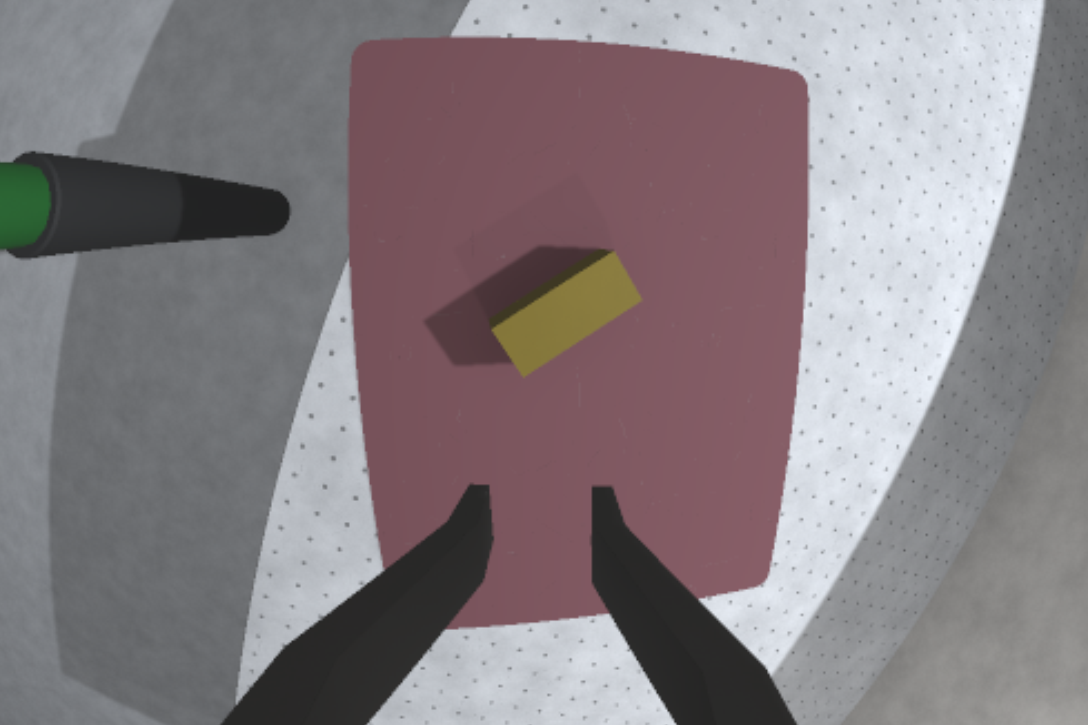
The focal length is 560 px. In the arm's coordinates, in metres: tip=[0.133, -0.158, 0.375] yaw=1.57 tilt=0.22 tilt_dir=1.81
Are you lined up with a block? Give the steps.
Block: pixel (564, 310)
Where the gripper would land: (485, 321)
Gap right in the picture ~ 0.051 m
Gap up in the picture ~ 0.013 m
Picture right, in the arm's axes = (cos(yaw), sin(yaw)) = (cos(1.57), sin(1.57)) = (0.001, 1.000)
Picture up, in the arm's axes = (-sin(yaw), cos(yaw)) = (-1.000, 0.001)
Move = gap right * picture right + gap up * picture up = 0.051 * (0.001, 1.000) + 0.013 * (-1.000, 0.001) = (-0.013, 0.051) m
New position = tip + move = (0.133, -0.158) + (-0.013, 0.051) = (0.120, -0.107) m
Distance to move = sqrt((-0.013)**2 + 0.051**2) = 0.053 m
Lined up (within 0.02 m)? 0.053 >= 0.02, so no
